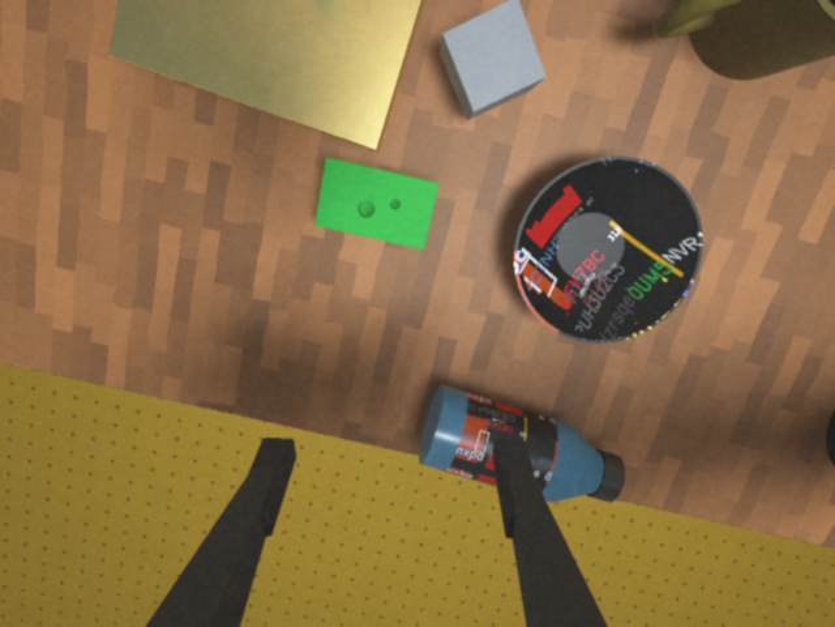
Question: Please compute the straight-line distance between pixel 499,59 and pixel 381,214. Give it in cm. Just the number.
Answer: 9.8

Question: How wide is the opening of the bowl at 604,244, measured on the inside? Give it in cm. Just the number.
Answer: 9.9

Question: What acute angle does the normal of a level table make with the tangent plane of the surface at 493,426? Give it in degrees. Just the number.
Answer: 43

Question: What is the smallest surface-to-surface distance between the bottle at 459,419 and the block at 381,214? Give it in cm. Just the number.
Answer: 8.4

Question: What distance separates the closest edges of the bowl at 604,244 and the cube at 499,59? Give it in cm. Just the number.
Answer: 4.6

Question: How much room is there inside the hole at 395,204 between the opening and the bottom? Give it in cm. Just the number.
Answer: 0.7

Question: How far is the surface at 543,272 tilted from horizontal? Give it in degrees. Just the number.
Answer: 44

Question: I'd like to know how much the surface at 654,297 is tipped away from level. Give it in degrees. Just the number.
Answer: 47

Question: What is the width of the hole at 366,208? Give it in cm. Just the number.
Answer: 1.0

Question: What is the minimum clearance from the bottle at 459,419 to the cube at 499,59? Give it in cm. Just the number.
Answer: 15.5

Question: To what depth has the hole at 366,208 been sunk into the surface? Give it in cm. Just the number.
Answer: 0.8

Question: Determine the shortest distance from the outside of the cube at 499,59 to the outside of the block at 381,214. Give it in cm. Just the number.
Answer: 3.8

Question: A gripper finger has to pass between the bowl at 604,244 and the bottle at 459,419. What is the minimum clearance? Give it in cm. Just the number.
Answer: 5.5

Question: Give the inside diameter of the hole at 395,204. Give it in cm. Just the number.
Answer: 0.6

